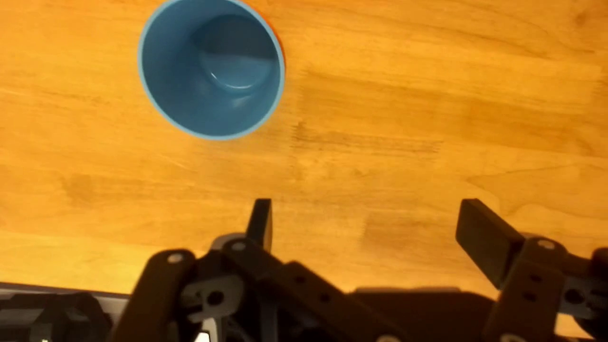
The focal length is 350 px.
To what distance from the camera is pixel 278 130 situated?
0.315m

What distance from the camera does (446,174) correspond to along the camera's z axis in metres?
0.329

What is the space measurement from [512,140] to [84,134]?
389mm

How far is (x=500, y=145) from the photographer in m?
0.316

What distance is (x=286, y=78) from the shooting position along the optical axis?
29.5 centimetres

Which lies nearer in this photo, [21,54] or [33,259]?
[21,54]

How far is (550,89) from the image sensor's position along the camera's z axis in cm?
29.4

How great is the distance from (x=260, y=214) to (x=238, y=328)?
0.043 m

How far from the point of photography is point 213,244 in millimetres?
365

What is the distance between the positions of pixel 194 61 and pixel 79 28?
101 mm

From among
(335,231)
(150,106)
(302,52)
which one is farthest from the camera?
(335,231)

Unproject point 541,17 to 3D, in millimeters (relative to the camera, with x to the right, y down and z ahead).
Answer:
(183, -120, 271)

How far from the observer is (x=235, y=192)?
0.342 meters

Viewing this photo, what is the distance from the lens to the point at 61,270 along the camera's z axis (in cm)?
39.2

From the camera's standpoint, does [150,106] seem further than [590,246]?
No

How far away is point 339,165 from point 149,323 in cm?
26.0

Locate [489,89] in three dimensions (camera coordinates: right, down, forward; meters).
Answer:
(0.155, -0.070, 0.295)

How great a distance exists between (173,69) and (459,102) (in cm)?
23.1

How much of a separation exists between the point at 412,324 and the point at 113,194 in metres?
0.343

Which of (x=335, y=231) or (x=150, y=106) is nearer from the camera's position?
(x=150, y=106)

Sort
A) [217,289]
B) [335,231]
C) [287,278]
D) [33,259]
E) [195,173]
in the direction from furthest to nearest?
[33,259], [335,231], [195,173], [217,289], [287,278]

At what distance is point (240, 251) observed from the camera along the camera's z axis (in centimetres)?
11.1

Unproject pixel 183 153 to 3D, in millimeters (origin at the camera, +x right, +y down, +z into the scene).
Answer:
(-114, -18, 326)
